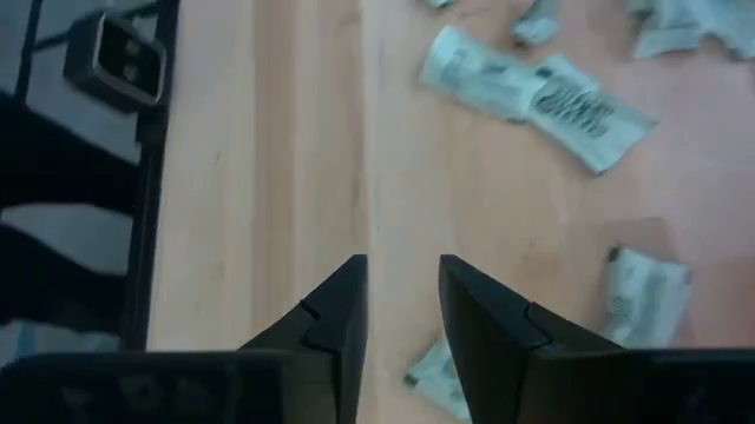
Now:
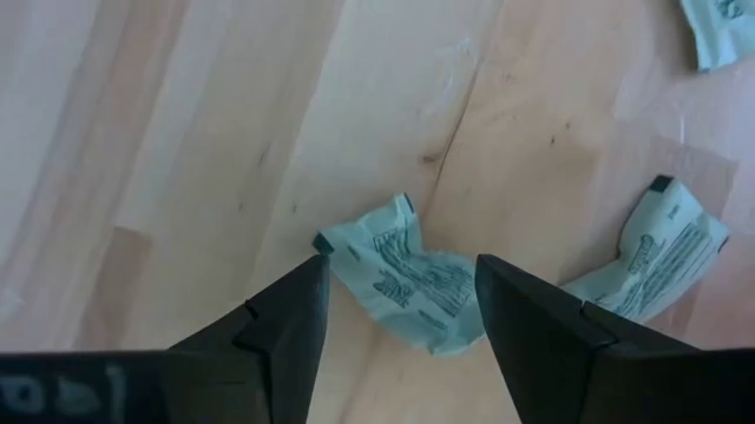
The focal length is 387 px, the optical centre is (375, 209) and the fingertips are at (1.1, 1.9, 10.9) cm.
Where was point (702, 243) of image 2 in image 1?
[666, 285]
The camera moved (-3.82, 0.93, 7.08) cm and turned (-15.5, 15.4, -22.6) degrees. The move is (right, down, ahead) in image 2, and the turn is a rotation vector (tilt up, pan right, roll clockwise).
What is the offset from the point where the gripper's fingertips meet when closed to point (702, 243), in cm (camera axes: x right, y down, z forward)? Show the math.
Match in image 1: (666, 285)
Lens distortion: small
Corrected for the turn = (666, 285) rotated by (15.5, -15.4, 22.6) degrees = (499, 248)
Parallax in x = 499 - 702 = -203 px
Pixels from centre = 499 - 375 = 124 px
Depth = (focal length × move right - pixels from centre × move ahead) / parallax = (387 × (-3.82) - 124 × 7.08) / (-203) = (-1478.34 - 877.92) / (-203) = -2356.26 / (-203) = 11.6 cm
Right of the camera ≈ 10.0 cm
Down from the camera ≈ 1.0 cm
Offset = (right, down, depth) - fingertips = (10.0, 1.0, 11.6) - (1.1, 1.9, 10.9) = (8.9, -0.9, 0.7) cm
Would closing now pinch that exact spot? no
